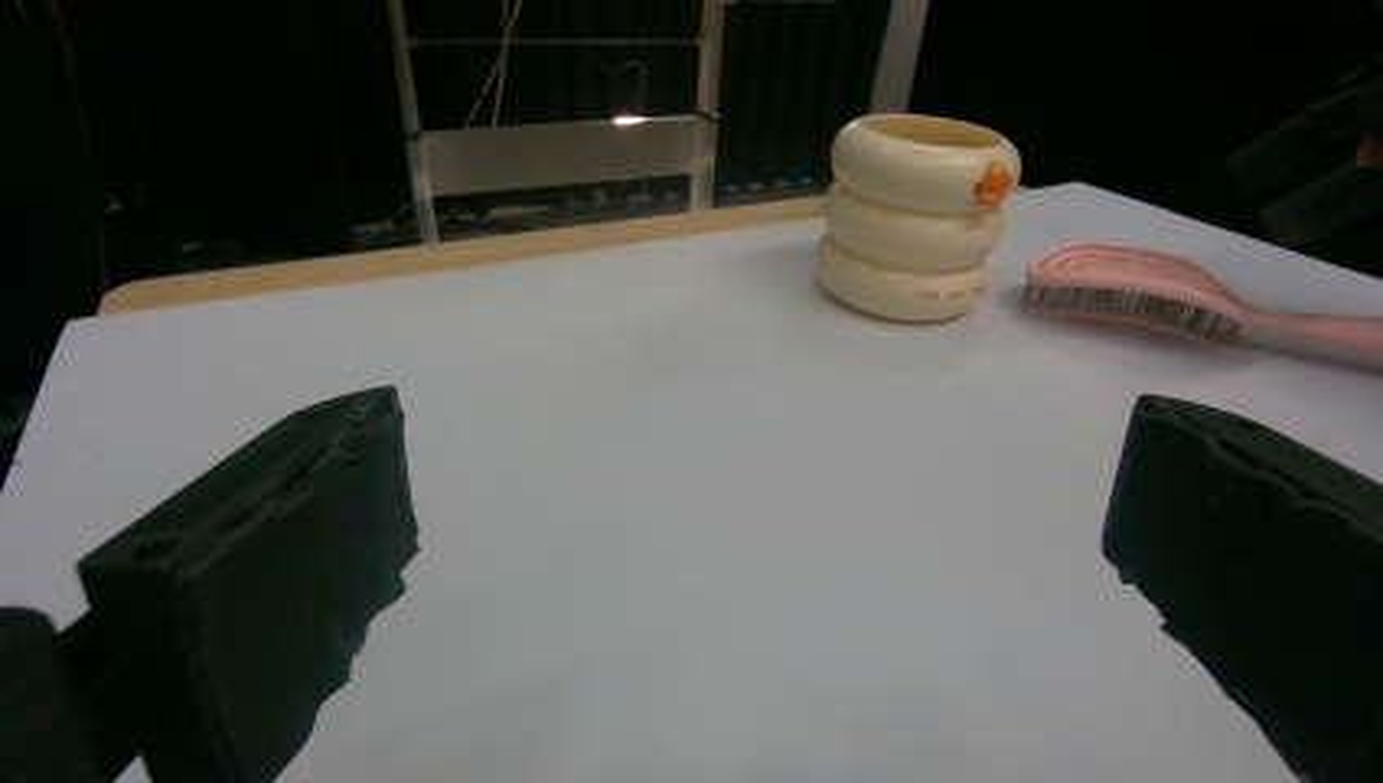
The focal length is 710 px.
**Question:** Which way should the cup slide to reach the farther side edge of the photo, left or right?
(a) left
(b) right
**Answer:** a

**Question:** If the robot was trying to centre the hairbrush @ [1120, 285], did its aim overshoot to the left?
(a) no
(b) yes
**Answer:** b

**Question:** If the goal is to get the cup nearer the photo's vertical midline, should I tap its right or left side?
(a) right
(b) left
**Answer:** a

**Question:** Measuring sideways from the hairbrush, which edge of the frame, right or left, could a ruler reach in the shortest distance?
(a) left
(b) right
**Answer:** b

